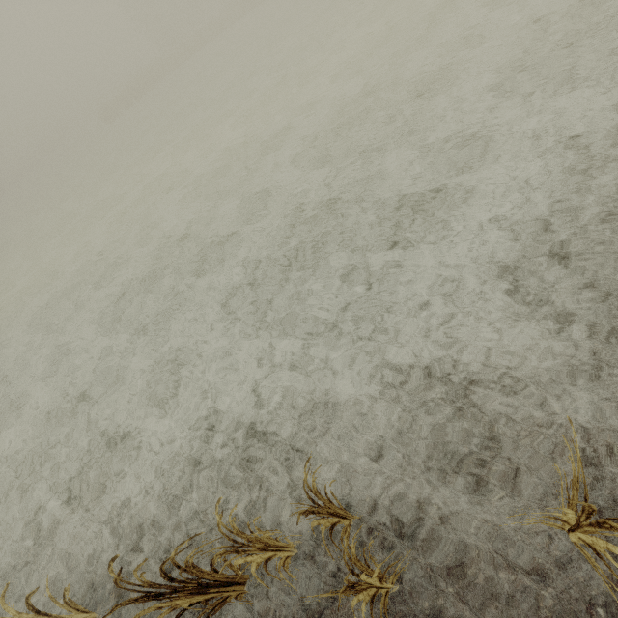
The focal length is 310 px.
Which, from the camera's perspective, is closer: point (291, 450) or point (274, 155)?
point (291, 450)

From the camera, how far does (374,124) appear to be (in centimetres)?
842

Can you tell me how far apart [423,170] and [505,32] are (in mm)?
5371

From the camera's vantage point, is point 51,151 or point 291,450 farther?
point 51,151

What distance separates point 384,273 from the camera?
521cm

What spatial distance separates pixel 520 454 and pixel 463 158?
528 centimetres

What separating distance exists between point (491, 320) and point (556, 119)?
425 cm

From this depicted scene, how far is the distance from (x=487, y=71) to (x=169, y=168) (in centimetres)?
1431

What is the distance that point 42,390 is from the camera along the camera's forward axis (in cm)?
824

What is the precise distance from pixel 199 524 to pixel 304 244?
5182 mm

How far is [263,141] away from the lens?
11695 mm

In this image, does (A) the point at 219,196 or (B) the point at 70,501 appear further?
(A) the point at 219,196

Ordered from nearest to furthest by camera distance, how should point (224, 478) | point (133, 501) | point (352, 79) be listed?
1. point (224, 478)
2. point (133, 501)
3. point (352, 79)

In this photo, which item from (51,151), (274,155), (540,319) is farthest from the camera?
(51,151)

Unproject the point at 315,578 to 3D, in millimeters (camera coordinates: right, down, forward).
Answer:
(65, 2806, 3213)

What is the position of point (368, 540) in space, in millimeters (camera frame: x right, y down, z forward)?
(616, 2397, 3203)

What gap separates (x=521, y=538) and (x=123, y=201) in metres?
19.6

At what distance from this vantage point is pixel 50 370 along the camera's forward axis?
8.69 meters

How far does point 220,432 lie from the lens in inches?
192

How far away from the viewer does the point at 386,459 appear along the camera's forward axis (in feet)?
11.7

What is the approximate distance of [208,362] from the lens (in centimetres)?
594

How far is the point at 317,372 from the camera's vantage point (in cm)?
470

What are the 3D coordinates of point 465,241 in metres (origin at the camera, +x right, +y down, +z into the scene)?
(2.45, -1.05, 4.82)
